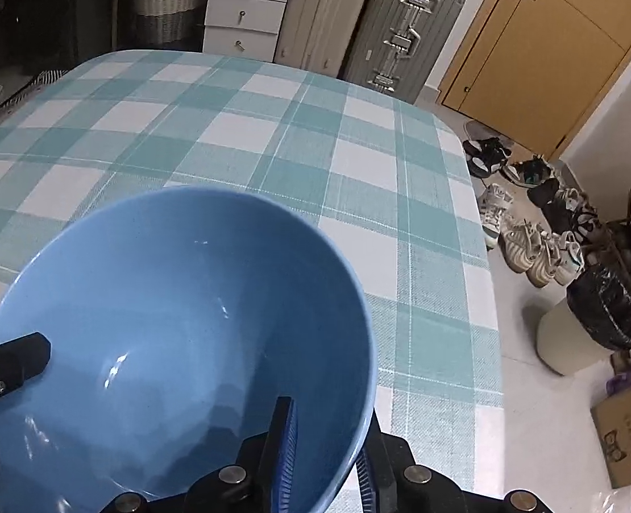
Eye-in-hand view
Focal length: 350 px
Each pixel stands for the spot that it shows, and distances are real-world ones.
The straight-line distance between pixel (418, 495) and pixel (481, 150) is 172.5 centimeters.
As the crow flies, pixel (229, 177) to pixel (185, 297) is 17.9 centimeters.
Pixel (229, 177) is at a depth of 33.2 centimeters.
The estimated depth of pixel (185, 297) from the camera is 18.4 centimeters.
In camera coordinates, pixel (70, 426) has a depth of 13.1 centimeters.
Pixel (32, 230) has a depth from the camera of 24.5 centimeters.
Measured in 3D, the distance from pixel (70, 426) to pixel (488, 77) is 223.3 centimeters.
Out of pixel (488, 77) and pixel (418, 495), the one further from the camera is pixel (488, 77).
